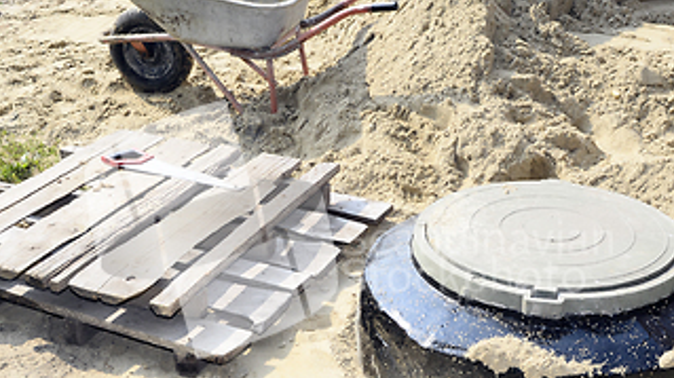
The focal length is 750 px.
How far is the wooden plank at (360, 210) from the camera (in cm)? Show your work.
Edges: (329, 199), (391, 211)
Real span ≈ 34.4 cm
Span in the image = √((391 − 329)² + (211 − 199)²) = 63 px
Depth = focal length × real span / span in the image = 750 × 34.4 / 63 = 409.5 cm
